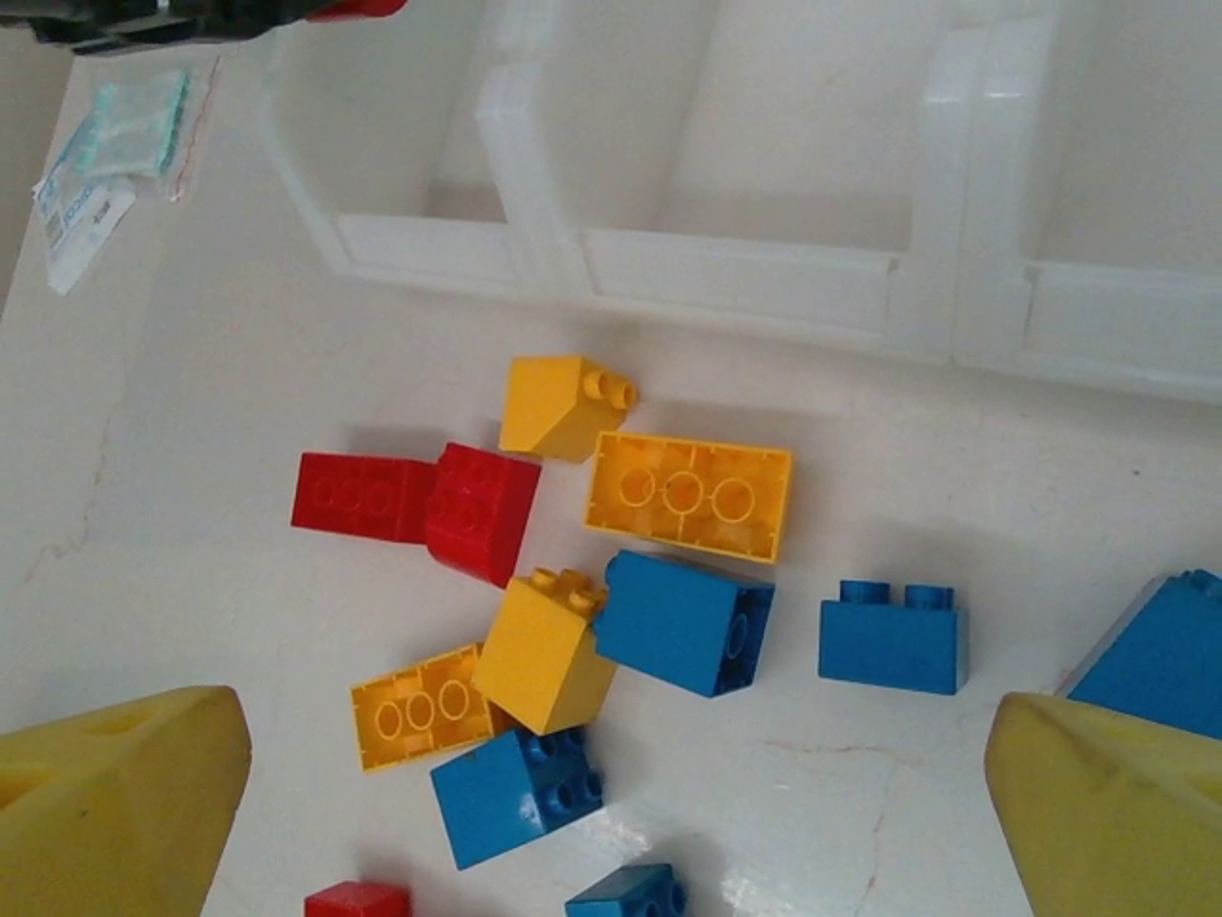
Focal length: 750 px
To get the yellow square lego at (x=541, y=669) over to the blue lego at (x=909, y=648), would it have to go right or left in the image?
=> right
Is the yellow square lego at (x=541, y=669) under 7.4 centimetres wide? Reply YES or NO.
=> YES
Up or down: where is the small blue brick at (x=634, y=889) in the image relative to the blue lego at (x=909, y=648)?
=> down
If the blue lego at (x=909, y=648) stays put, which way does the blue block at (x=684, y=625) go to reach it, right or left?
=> right
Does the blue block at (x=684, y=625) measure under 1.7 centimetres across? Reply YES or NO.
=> NO
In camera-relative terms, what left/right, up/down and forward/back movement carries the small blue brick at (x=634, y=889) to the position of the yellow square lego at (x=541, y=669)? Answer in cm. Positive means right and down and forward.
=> [-2.8, -5.8, 1.6]
